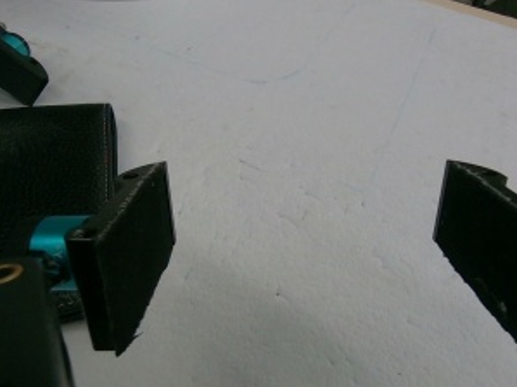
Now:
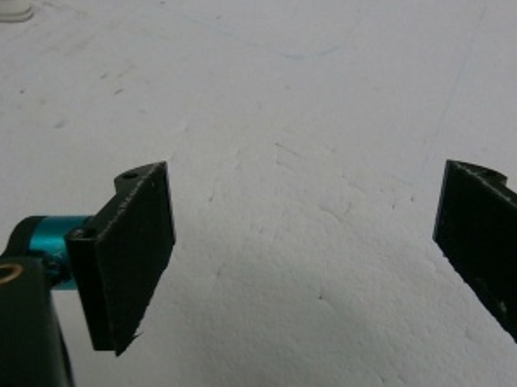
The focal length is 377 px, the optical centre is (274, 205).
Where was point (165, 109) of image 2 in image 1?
[139, 134]
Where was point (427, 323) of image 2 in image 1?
[373, 312]
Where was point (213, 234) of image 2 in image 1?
[182, 242]
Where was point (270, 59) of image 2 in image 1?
[236, 85]
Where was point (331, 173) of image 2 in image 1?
[289, 184]
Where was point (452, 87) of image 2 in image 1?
[402, 102]
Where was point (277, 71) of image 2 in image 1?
[242, 95]
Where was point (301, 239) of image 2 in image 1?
[261, 243]
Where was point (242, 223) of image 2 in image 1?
[208, 232]
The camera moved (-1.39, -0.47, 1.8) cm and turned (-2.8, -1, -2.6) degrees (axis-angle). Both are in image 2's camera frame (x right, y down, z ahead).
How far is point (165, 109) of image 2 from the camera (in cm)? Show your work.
Match in image 1: (139, 134)
Lens distortion: small
Without the rotation = (139, 134) rotated by (2.8, 1, 2.6) degrees = (149, 109)
Parallax in x = 149 − 165 = -16 px
Pixels from centre = 149 − 274 = -125 px
Depth = (focal length × move right − pixels from centre × move ahead) ÷ parallax = (377 × (-1.39) − (-125) × 1.8) ÷ (-16) = (-524.03 − (-225)) ÷ (-16) = -299.03 ÷ (-16) = 18.7 cm
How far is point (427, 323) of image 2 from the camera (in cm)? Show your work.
Match in image 1: (373, 312)
Lens distortion: small
Without the rotation = (373, 312) rotated by (2.8, 1, 2.6) degrees = (374, 297)
Parallax in x = 374 − 427 = -53 px
Pixels from centre = 374 − 274 = 100 px
Depth = (focal length × move right − pixels from centre × move ahead) ÷ parallax = (377 × (-1.39) − 100 × 1.8) ÷ (-53) = (-524.03 − 180) ÷ (-53) = -704.03 ÷ (-53) = 13.3 cm
